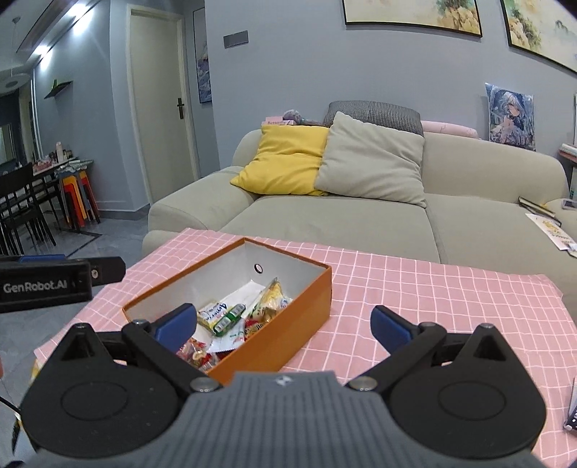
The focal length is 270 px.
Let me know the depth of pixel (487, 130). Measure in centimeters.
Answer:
109.6 centimeters.
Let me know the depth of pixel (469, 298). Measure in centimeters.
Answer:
48.3 centimeters.
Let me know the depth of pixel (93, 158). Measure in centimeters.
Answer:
209.7 centimeters.
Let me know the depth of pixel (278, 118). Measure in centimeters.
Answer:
142.5 centimeters.
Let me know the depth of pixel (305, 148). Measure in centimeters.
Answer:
115.7 centimeters.
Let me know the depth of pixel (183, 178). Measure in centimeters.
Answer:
285.4 centimeters.
